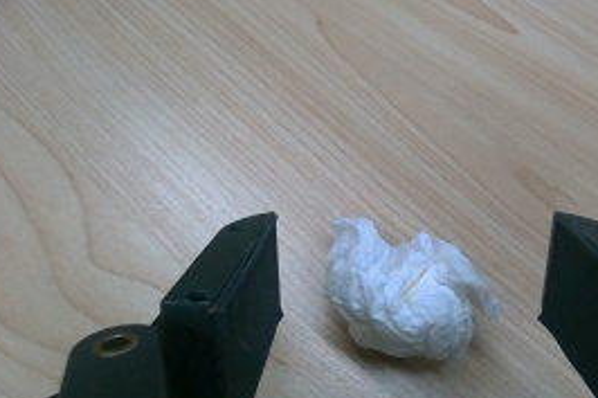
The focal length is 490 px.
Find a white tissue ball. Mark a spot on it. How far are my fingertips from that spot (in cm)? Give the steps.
Where the fingertips would meet: pixel (410, 244), depth ≈ 11.2 cm
White tissue ball: pixel (403, 288), depth ≈ 11.0 cm
Forward = object depth - fingertip depth = 11.0 - 11.2 = -0.2 cm
Right of the fingertips ≈ -0.2 cm
Down from the fingertips ≈ 1.0 cm
Total distance = √(forward² + right² + down²) = √((-0.2)² + (-0.2)² + 1.0²) = 1.0 cm
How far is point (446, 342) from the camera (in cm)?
11.0
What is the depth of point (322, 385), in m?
0.12
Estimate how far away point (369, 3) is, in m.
0.19
